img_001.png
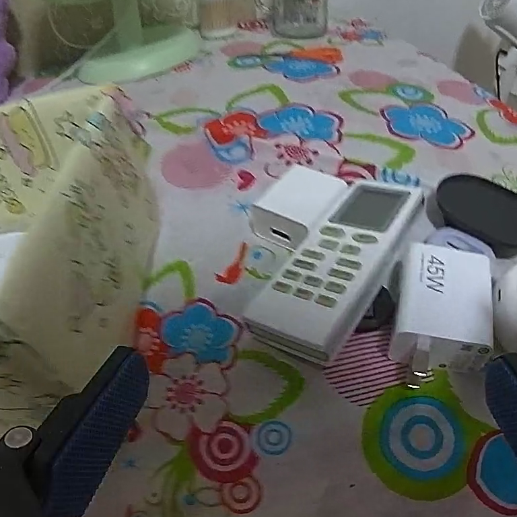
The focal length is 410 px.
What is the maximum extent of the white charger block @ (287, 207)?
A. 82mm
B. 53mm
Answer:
B
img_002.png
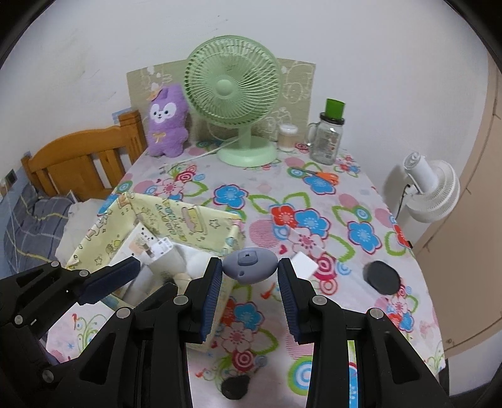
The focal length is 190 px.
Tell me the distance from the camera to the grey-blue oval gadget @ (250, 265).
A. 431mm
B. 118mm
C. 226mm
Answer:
B
